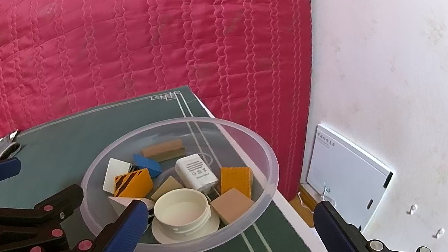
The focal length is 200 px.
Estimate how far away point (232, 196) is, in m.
0.192
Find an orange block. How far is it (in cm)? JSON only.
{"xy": [235, 180], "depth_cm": 20.7}
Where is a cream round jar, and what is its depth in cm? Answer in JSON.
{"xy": [181, 209], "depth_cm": 17.6}
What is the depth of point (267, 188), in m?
0.180
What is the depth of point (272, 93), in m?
0.730
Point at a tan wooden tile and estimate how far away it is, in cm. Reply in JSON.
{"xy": [232, 204], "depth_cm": 18.3}
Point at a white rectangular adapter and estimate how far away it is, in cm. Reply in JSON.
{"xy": [195, 171], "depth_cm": 21.2}
